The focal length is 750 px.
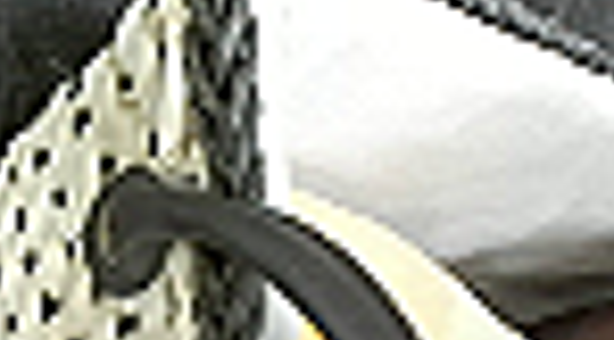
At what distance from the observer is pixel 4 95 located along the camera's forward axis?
314 mm

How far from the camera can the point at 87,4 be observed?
35.0 cm

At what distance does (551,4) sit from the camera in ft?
1.937

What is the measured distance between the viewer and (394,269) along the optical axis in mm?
243

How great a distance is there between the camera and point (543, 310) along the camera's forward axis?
0.372 m

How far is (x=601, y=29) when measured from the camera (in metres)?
0.623

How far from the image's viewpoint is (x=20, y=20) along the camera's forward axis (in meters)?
0.328

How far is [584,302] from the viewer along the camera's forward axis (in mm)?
367

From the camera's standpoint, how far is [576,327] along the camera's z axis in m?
0.360
